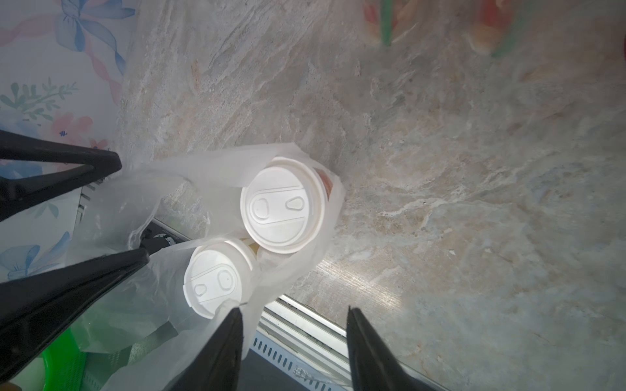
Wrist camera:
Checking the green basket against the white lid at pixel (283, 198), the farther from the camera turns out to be the green basket.
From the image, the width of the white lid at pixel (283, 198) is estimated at 0.088 m.
